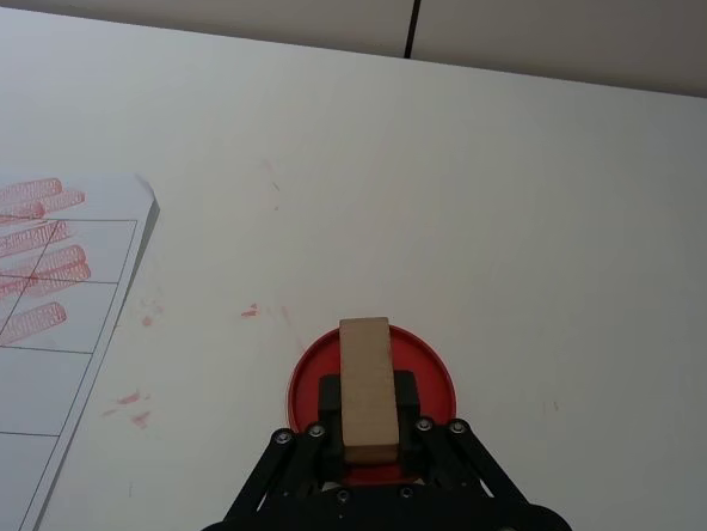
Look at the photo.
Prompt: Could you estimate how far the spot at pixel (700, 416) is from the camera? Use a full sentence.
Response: Along the camera's viewing axis, the spot at pixel (700, 416) is 20.3 cm out.

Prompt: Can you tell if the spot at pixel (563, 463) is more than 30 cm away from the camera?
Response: nope

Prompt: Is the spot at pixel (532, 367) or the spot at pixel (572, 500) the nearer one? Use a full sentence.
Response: Comparing the spot at pixel (532, 367) and the spot at pixel (572, 500), the smaller distance from the camera belongs to the spot at pixel (572, 500).

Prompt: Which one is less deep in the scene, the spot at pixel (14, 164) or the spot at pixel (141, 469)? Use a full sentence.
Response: Between the spot at pixel (14, 164) and the spot at pixel (141, 469), the one closer to the camera is the spot at pixel (141, 469).

